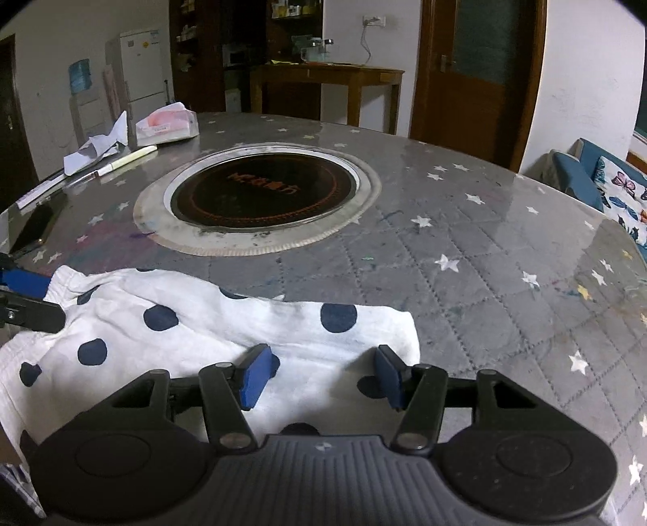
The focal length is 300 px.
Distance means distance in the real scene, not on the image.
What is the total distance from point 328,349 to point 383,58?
236.2 centimetres

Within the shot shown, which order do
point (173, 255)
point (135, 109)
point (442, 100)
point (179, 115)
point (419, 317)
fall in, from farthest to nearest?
point (135, 109)
point (442, 100)
point (179, 115)
point (173, 255)
point (419, 317)

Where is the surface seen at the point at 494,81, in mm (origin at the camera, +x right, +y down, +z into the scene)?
(1249, -1445, 1566)

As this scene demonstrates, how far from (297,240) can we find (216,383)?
197 millimetres

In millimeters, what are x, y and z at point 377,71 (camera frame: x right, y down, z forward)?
(317, -1211, 1417)

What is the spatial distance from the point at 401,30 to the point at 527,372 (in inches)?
92.00

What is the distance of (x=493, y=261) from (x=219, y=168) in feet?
1.262

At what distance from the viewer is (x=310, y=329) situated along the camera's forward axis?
0.152 meters

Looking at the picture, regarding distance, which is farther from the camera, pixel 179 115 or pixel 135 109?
pixel 135 109

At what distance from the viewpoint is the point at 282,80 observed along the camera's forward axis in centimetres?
151.9

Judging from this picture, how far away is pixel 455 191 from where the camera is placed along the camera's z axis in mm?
363

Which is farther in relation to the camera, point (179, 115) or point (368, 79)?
point (368, 79)

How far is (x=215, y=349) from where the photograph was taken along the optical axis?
14.1 cm

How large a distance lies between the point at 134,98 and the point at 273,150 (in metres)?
3.192

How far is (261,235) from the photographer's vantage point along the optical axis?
0.276m

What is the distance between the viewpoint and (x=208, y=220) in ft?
0.986

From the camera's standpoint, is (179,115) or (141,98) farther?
(141,98)

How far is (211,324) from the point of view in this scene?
14.7 cm

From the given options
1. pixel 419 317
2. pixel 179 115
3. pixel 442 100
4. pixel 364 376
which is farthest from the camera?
pixel 442 100

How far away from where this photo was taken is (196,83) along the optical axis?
2.864m

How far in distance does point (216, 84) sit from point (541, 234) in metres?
3.803

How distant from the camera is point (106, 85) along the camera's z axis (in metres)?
2.148

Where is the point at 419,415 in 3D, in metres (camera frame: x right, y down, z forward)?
(0.024, 0.033, 0.066)
